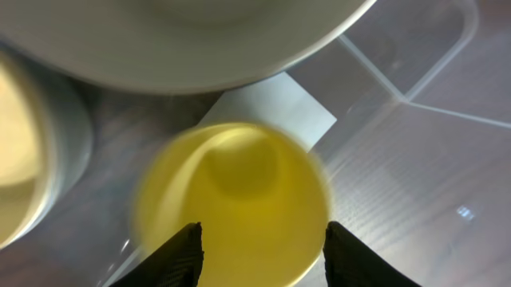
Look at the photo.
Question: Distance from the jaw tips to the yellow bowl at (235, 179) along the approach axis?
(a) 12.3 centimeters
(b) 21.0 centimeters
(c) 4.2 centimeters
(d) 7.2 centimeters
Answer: d

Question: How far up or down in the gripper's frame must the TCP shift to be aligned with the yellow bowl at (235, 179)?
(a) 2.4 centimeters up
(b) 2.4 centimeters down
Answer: b

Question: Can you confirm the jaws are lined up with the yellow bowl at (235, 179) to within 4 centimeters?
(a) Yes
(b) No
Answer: a

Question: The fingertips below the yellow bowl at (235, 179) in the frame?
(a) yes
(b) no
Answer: a

